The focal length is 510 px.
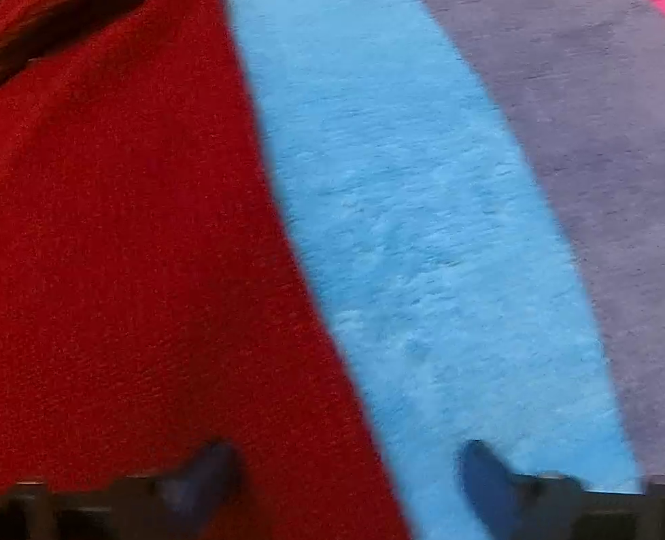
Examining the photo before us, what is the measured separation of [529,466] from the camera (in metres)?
0.136

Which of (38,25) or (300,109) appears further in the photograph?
(38,25)

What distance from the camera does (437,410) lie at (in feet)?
0.489

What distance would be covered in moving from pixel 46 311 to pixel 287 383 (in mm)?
111

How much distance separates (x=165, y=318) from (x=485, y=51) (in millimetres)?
177

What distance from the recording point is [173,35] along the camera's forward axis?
0.800 ft

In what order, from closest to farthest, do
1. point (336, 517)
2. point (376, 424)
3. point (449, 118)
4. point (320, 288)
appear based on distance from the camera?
point (336, 517) → point (376, 424) → point (320, 288) → point (449, 118)

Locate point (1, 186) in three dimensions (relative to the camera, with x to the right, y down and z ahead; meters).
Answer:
(-0.180, -0.051, 0.233)

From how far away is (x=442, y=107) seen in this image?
198 millimetres

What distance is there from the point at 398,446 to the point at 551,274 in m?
0.076

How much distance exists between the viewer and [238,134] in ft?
0.684

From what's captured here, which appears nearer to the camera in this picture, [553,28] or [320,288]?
[320,288]

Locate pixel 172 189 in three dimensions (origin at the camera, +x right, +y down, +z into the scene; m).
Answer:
(-0.065, -0.034, 0.199)

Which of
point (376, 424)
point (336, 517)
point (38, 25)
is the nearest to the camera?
point (336, 517)

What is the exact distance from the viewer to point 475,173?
0.181 metres

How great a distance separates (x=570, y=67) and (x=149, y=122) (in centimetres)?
19.0

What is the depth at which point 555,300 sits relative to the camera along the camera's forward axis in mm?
154

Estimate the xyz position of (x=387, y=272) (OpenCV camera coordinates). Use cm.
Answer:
(1.9, 0.1, 17.1)

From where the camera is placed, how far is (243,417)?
15.2 cm

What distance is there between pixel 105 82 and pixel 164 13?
5.3 centimetres

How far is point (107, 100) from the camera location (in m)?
0.234

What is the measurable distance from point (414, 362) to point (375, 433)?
1.01 inches

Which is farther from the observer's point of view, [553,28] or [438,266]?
[553,28]
